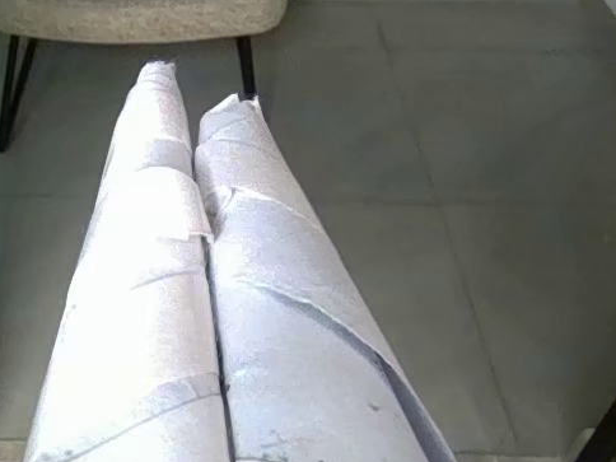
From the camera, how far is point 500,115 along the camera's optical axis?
209.9 centimetres

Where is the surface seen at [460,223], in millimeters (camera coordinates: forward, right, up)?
(1852, 301, 15)

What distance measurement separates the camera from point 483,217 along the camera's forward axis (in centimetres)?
187.1

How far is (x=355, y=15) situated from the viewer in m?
2.305

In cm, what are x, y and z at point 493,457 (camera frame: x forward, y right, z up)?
(149.3, 29.2, -37.8)

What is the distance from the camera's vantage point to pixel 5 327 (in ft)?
5.037

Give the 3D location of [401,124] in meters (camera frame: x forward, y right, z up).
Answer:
(2.034, 0.204, 0.249)

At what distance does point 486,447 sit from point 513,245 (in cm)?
48.3

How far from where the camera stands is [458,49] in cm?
224.9

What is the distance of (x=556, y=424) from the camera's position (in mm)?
1553

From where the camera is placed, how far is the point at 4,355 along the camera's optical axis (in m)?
1.497

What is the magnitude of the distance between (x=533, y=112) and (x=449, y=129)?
217 mm

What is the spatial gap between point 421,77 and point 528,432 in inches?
37.97

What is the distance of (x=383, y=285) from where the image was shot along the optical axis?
1706mm

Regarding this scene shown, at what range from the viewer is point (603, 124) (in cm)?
211.6

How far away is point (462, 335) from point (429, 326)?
6.0 cm

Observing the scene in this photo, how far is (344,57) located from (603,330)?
2.963 ft
